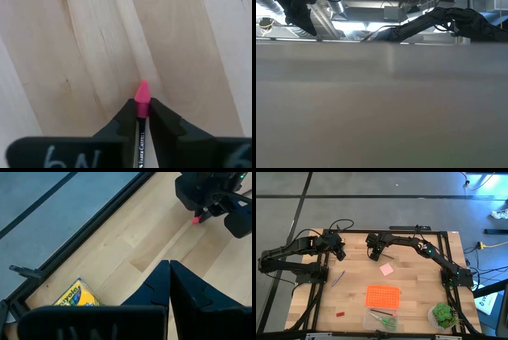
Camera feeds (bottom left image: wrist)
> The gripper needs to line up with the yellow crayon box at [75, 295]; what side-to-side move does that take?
Close to 145 mm to the left.
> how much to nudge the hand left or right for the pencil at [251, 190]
Probably 211 mm to the right.
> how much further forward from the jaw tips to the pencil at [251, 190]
Still 331 mm.
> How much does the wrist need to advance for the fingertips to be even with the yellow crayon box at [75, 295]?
175 mm or so.
